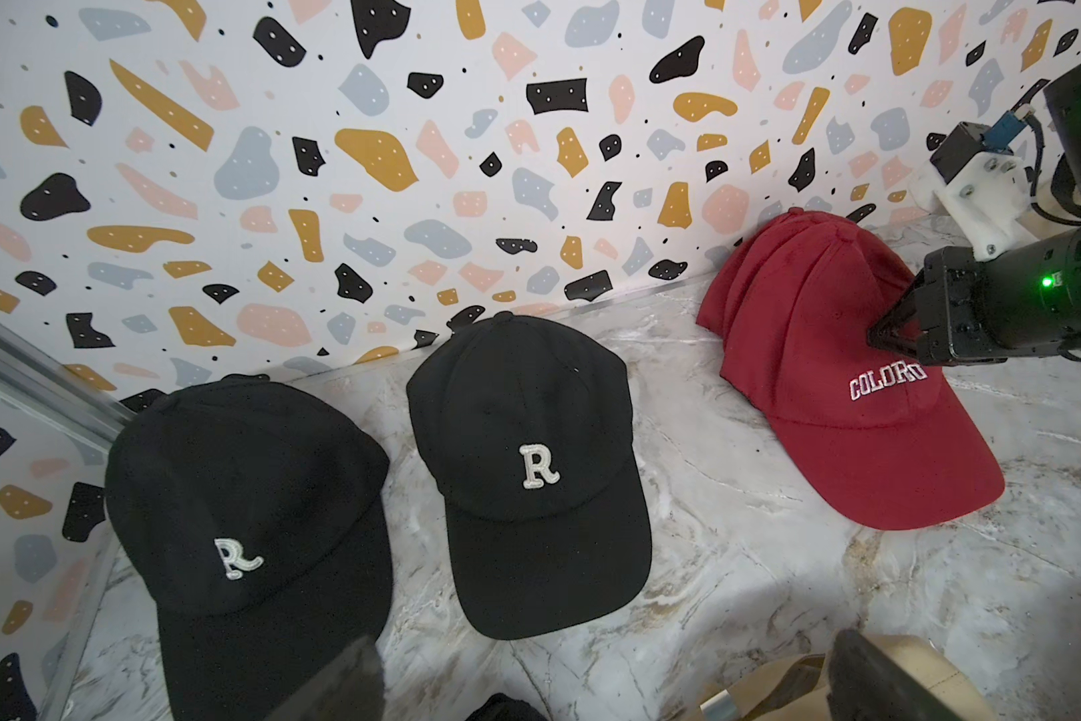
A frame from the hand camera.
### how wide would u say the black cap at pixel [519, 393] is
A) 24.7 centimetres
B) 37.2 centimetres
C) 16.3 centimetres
C

